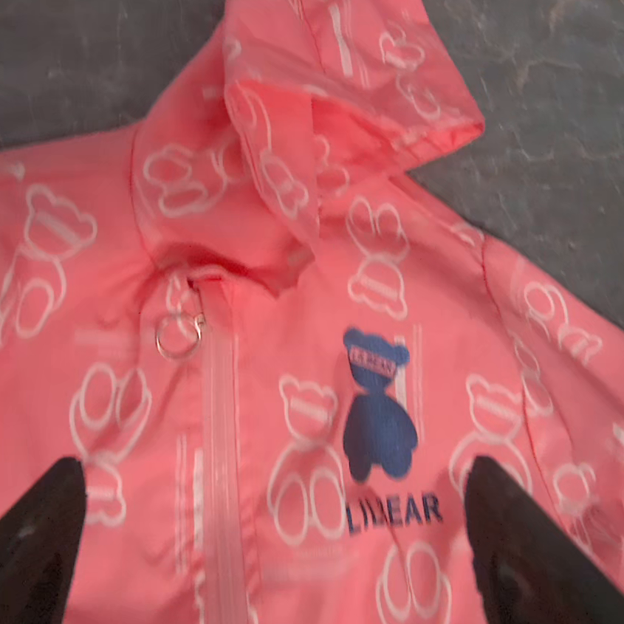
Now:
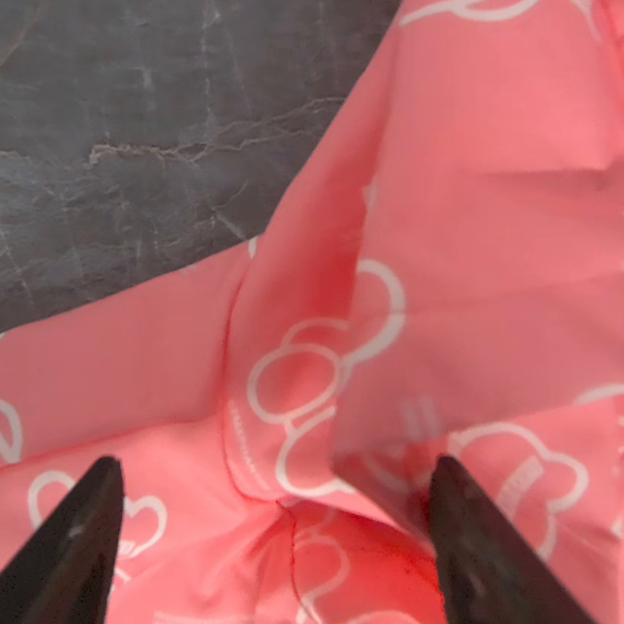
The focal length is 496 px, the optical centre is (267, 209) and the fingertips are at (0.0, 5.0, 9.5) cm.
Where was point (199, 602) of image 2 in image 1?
[103, 324]
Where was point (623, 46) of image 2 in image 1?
[315, 36]
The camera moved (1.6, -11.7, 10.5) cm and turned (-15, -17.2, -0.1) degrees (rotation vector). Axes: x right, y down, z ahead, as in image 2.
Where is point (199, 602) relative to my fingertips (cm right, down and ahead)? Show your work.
Same point in image 1: (103, 324)
Lens distortion: small
Corrected for the turn = (103, 324) rotated by (15, 17.2, 0.1) degrees = (260, 189)
Shift in y = 189 − 602 = -413 px
Pixels from centre = 189 − 209 = -20 px
Depth = (focal length × move down − pixels from centre × move ahead) ÷ shift = (496 × (-11.7) − (-20) × 10.5) ÷ (-413) = (-5803.2 − (-210)) ÷ (-413) = -5593.2 ÷ (-413) = 13.5 cm
Right of the camera ≈ -1.9 cm
Down from the camera ≈ 10.1 cm
Offset = (right, down, depth) − fingertips = (-1.9, 10.1, 13.5) − (0.0, 5.0, 9.5) = (-1.9, 5.1, 4.0) cm
Between the fingers? no
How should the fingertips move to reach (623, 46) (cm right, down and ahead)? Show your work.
Same point in image 1: (315, 36)
Lens distortion: small, but non-square pixels can throw off triangulation
Depth ≈ 11.7 cm
Right of the camera ≈ 8.4 cm
Down from the camera ≈ -3.6 cm
Offset = (right, down, depth) − fingertips = (8.4, -3.6, 11.7) − (0.0, 5.0, 9.5) = (8.4, -8.6, 2.2) cm
Between the fingers? no
